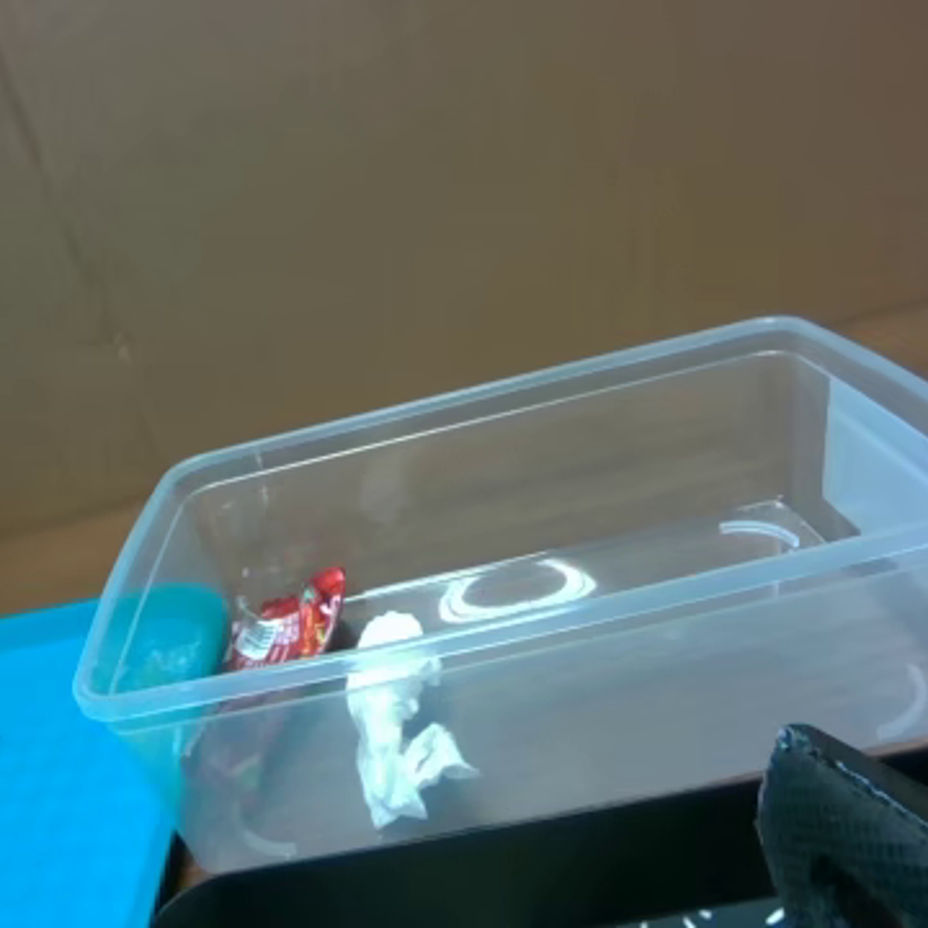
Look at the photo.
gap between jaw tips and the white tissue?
That's about 20.8 cm.
